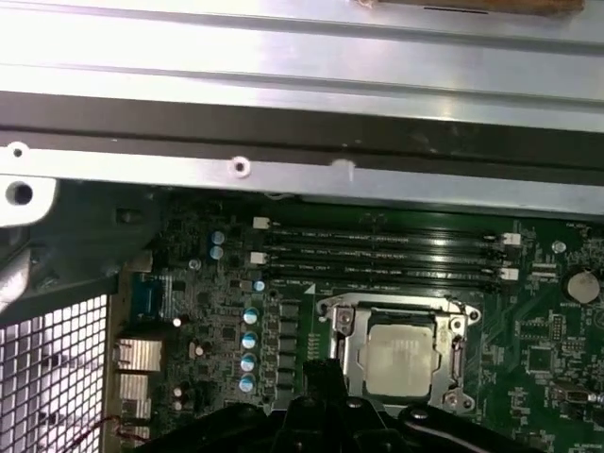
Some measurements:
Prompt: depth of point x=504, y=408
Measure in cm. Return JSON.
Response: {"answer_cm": 23.4}

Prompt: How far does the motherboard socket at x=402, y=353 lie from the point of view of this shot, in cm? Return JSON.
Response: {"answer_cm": 22.5}

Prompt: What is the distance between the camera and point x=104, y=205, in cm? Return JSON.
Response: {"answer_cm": 13.0}

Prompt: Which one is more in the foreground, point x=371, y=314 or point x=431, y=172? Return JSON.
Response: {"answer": "point x=431, y=172"}

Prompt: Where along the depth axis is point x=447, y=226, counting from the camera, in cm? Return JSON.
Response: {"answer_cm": 23.2}

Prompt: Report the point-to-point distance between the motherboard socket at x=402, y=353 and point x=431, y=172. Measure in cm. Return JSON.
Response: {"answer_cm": 16.9}

